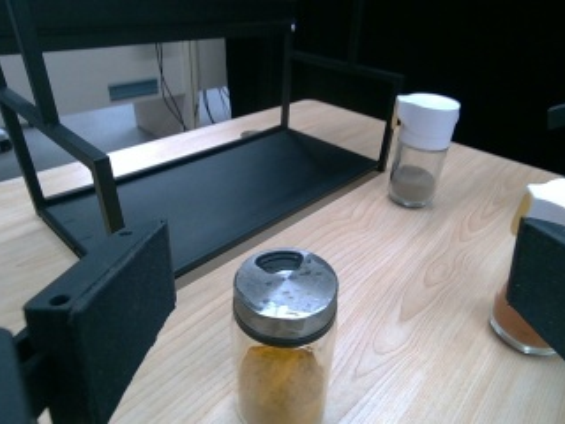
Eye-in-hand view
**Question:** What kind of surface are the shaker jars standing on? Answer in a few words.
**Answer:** A light wood-grain tabletop

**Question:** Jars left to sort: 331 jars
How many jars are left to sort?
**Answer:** There are 331 jars left to sort.

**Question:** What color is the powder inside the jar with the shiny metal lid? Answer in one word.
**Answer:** Yellow

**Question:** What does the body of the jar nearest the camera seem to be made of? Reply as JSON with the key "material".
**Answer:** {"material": "glass"}

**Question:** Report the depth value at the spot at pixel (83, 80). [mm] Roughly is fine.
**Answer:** 1623 mm

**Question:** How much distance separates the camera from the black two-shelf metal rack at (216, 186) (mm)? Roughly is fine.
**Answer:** 498 mm

